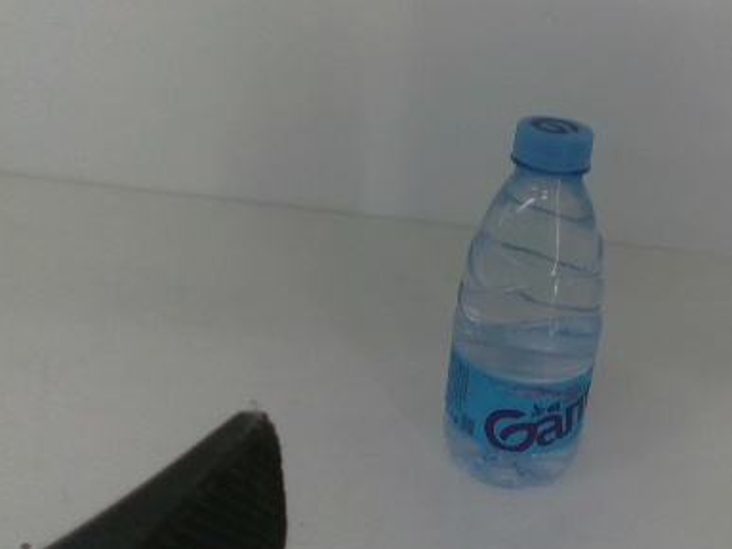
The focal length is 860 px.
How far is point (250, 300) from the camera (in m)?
0.519
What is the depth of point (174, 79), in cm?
60.3
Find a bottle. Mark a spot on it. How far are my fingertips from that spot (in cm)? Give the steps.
Where the fingertips would meet: pixel (541, 484), depth ~ 11.9 cm
Bottle: pixel (528, 317), depth ~ 35.4 cm
Forward = object depth - fingertip depth = 35.4 - 11.9 = 23.5 cm
Right of the fingertips ~ 0.9 cm
Down from the fingertips ~ -0.5 cm
Distance = sqrt(forward**2 + right**2 + down**2) = sqrt(23.5**2 + 0.9**2 + (-0.5)**2) = 23.5 cm
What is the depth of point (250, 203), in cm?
64.5
